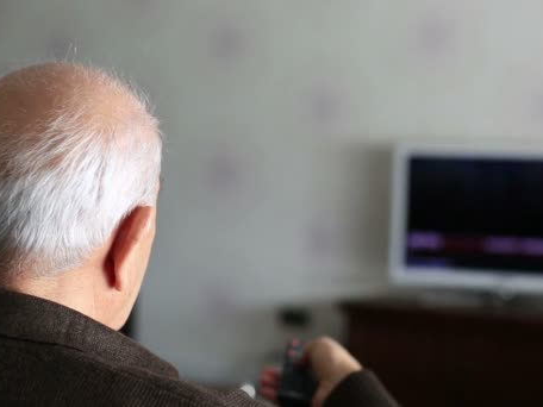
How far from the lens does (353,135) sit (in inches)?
155

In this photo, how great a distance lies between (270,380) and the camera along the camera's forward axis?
4.64 feet

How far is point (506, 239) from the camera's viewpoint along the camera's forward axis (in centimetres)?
358

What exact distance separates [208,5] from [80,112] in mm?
3272

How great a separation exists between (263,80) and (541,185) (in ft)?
4.02

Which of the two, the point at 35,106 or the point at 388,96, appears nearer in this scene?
the point at 35,106

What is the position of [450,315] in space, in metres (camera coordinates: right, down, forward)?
(0.62, 0.39, 3.37)

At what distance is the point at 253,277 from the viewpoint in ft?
13.6

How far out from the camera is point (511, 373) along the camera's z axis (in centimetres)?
335

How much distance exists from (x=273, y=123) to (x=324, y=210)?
42 centimetres

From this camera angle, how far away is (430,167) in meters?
3.68

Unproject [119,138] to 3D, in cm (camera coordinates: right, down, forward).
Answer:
(-15, -7, 101)

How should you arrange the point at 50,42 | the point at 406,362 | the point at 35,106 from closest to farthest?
the point at 35,106
the point at 406,362
the point at 50,42

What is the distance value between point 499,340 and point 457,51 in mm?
1127

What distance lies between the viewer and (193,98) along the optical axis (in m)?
4.20

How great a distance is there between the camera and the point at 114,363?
36.1 inches

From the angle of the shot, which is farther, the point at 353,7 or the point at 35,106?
the point at 353,7

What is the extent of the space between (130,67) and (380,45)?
114cm

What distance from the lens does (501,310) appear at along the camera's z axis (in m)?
3.42

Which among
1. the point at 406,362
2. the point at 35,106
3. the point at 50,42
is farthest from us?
the point at 50,42

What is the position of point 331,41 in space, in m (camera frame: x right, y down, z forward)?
(0.24, -0.65, 3.95)

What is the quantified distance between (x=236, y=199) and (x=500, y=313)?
4.22 feet
